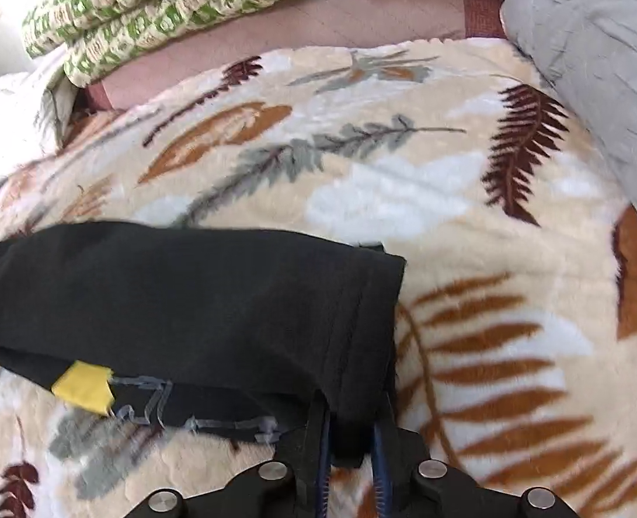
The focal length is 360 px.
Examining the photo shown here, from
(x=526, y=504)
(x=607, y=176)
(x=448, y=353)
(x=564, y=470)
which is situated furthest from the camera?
(x=607, y=176)

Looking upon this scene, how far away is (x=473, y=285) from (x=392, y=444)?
0.11 m

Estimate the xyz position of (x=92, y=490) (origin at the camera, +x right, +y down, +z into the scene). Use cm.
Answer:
(-12.7, 11.8, 13.6)

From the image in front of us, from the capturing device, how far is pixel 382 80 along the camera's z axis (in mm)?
350

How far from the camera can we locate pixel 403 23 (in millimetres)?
419

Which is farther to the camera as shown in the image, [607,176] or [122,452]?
[607,176]

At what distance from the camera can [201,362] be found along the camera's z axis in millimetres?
147

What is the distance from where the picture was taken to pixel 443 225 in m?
0.20

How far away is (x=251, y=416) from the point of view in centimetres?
14.1

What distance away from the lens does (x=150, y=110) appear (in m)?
0.49

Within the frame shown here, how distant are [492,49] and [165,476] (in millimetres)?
521

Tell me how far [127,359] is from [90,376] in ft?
0.13

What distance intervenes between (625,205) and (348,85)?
11.42 inches

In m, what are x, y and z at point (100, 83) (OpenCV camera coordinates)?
(-0.419, -0.351, 0.540)

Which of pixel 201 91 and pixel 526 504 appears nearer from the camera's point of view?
pixel 526 504

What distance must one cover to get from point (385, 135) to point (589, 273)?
18.0 cm

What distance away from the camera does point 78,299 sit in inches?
6.98

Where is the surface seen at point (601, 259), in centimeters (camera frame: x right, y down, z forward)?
(15.7, -0.6, 15.7)

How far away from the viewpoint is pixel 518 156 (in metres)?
0.23

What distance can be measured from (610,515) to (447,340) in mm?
111

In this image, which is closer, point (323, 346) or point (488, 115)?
point (323, 346)

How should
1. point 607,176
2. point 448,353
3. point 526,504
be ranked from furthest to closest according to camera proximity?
point 607,176, point 448,353, point 526,504

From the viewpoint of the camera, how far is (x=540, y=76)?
0.964 ft
